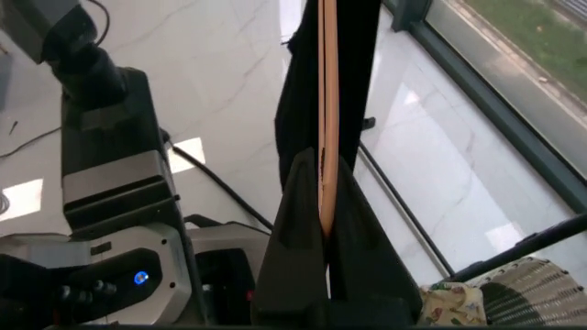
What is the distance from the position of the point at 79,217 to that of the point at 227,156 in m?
0.828

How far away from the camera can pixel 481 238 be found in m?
1.045

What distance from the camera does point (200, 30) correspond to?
1693 mm

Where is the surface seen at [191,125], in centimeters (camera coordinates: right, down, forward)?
(-46.7, -19.1, 135.7)

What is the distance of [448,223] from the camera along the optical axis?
1.078 m

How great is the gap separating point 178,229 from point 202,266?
1.482 ft

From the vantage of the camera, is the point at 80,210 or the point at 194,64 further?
the point at 194,64

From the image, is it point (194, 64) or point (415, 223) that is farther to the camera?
point (194, 64)

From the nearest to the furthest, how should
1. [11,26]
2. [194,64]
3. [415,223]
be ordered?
[11,26] → [415,223] → [194,64]

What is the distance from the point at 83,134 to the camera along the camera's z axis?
0.510 m

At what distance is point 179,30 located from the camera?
1.705 metres

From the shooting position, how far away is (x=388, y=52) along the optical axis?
4.898ft

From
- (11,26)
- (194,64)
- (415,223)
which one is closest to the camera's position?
(11,26)

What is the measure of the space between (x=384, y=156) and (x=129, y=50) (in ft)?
4.895

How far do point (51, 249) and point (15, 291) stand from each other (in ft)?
0.325

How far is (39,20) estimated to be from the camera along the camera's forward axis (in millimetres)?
406

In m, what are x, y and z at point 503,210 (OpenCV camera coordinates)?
(0.781, 0.162, 1.087)

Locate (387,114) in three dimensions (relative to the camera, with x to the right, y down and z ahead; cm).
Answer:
(42.3, -23.5, 131.9)

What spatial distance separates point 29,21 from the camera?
0.402 m

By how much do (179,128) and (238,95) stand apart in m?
0.315

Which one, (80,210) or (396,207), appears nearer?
(80,210)

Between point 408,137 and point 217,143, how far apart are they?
0.822 meters

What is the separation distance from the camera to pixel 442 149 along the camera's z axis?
1.218 m
